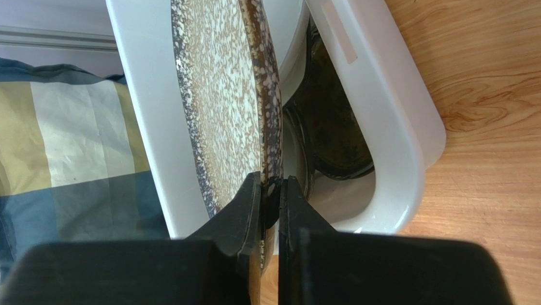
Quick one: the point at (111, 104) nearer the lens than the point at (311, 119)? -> No
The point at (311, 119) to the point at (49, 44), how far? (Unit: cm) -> Estimated: 68 centimeters.
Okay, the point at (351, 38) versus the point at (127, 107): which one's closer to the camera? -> It's the point at (351, 38).
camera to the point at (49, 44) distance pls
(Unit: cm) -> About 70 centimeters.
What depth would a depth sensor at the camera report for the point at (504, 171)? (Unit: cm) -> The camera is 24 centimeters from the point at (504, 171).
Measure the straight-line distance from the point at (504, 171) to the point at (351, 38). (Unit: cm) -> Around 18 centimeters.
